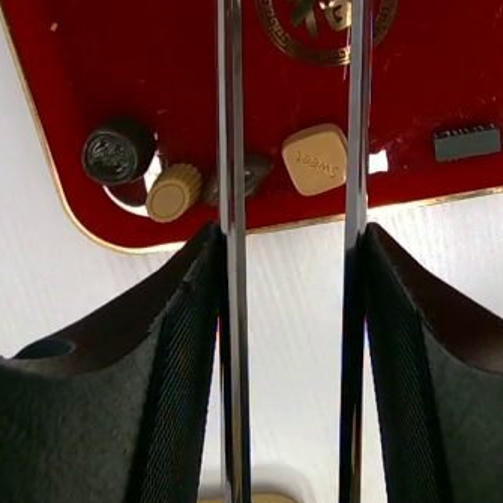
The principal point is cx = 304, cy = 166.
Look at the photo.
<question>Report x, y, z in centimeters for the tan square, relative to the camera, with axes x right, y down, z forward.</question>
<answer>(0.4, -0.6, 23.4)</answer>
